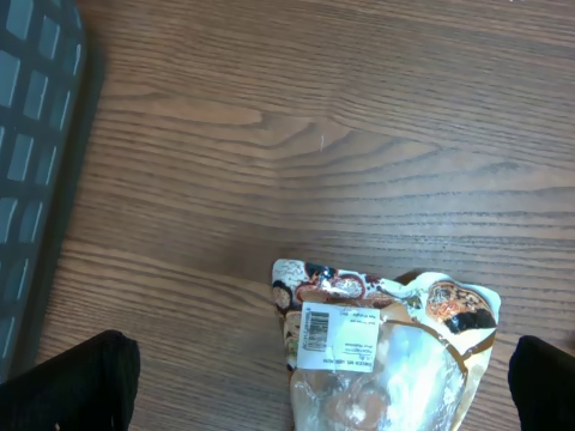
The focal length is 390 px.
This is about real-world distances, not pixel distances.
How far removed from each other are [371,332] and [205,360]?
0.123m

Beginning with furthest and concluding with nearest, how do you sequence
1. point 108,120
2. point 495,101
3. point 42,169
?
point 108,120
point 495,101
point 42,169

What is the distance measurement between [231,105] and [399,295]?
179 mm

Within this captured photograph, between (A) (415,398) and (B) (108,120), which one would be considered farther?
(B) (108,120)

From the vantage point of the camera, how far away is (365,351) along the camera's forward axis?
0.768 feet

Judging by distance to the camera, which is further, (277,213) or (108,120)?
(108,120)

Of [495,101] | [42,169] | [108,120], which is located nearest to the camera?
[42,169]

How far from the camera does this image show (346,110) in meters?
0.279

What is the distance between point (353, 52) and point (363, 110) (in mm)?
45

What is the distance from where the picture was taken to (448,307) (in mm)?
245

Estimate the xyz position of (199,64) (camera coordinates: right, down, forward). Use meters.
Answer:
(-0.065, -0.113, 0.295)

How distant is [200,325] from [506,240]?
0.733 ft

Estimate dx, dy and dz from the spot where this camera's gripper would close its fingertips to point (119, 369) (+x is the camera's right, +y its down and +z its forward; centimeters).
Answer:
(-4.7, 0.3, 0.1)

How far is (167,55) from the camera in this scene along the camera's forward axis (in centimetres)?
29.9

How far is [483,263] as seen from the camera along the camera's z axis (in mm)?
259

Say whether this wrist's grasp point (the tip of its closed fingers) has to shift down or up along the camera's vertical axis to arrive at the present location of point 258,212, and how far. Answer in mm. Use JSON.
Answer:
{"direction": "up", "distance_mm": 36}

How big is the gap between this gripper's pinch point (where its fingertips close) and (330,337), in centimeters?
15.0

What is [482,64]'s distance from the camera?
26.8cm

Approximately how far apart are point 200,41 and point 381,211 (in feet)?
0.606

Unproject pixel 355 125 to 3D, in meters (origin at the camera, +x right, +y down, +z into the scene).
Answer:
(0.049, -0.065, 0.277)

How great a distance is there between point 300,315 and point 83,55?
0.707 feet

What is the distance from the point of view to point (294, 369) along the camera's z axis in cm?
24.3

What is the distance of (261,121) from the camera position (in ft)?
0.940

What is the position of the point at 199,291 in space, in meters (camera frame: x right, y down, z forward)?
(-0.062, 0.055, 0.285)

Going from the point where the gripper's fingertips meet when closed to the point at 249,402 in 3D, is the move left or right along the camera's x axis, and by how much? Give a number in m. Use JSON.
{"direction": "left", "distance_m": 0.033}

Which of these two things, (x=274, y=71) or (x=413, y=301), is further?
(x=274, y=71)

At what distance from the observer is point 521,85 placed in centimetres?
26.4
